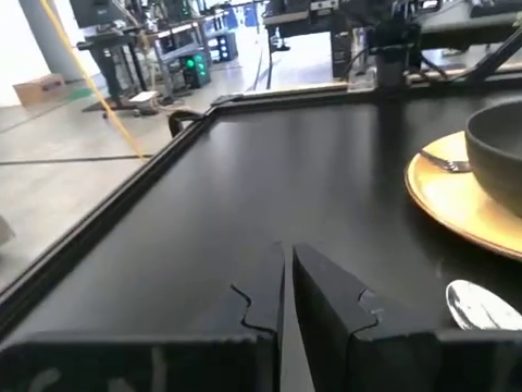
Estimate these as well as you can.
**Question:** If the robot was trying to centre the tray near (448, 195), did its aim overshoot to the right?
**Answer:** no

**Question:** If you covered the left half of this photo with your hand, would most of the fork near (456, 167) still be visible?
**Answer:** yes

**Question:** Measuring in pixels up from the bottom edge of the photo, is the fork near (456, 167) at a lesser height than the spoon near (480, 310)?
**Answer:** no

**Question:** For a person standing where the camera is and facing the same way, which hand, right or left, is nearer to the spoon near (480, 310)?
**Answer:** right

